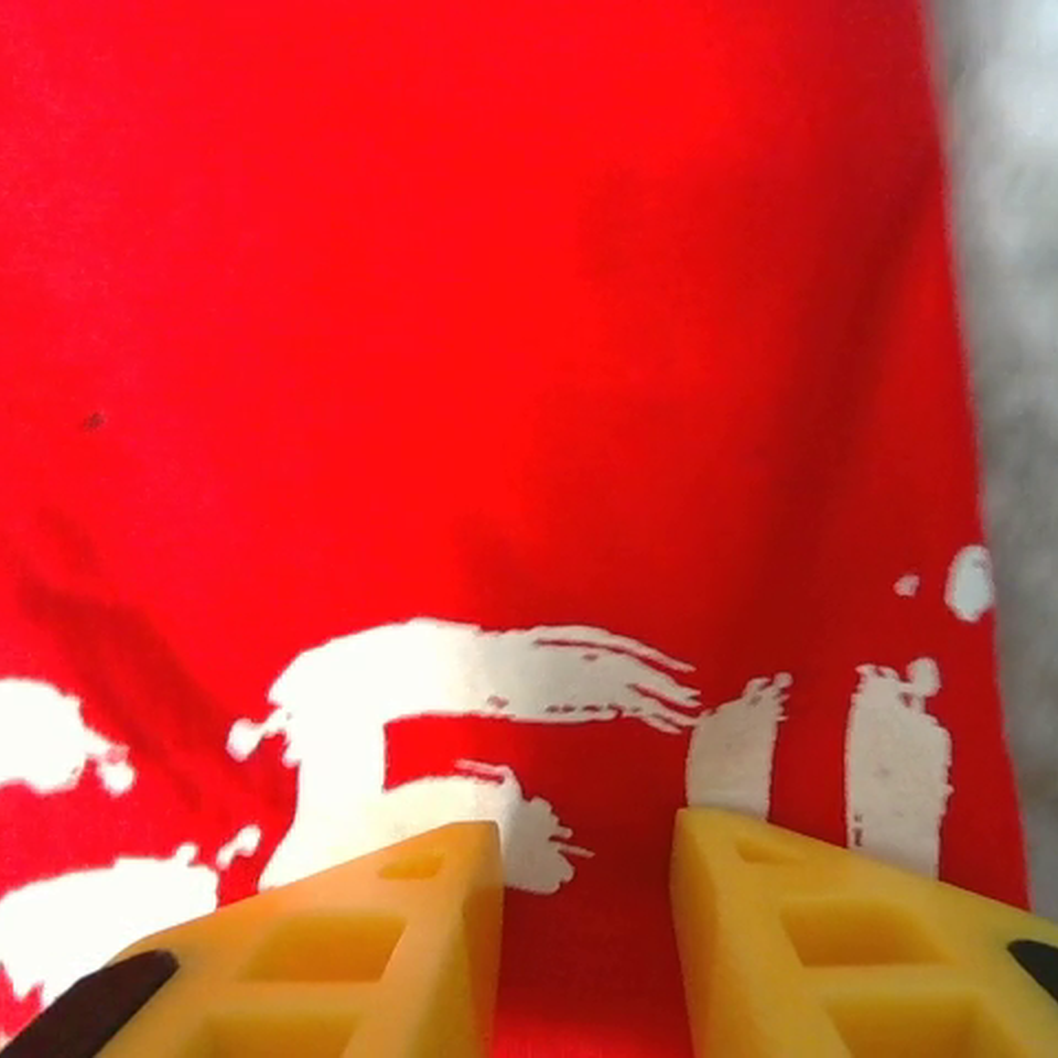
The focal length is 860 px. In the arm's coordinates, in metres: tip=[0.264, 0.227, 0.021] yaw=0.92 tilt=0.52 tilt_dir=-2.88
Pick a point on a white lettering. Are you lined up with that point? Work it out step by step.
White lettering: at (468, 706)
Spot straight below the gripper: (590, 855)
Gap right in the picture ≈ -0.013 m
Gap up in the picture ≈ 0.015 m
Picture right, in the arm's axes = (cos(yaw), sin(yaw)) = (cos(0.92), sin(0.92)) = (0.606, 0.796)
Picture up, in the arm's axes = (-sin(yaw), cos(yaw)) = (-0.796, 0.606)
Move = gap right * picture right + gap up * picture up = -0.013 * (0.606, 0.796) + 0.015 * (-0.796, 0.606) = (-0.020, -0.001) m
Target = tip + move = (0.264, 0.227) + (-0.020, -0.001) = (0.244, 0.226) m
Distance to move = sqrt((-0.020)^2 + (-0.001)^2) = 0.02002 m
Lined up (within 0.02 m)? 0.02002 >= 0.02, so no
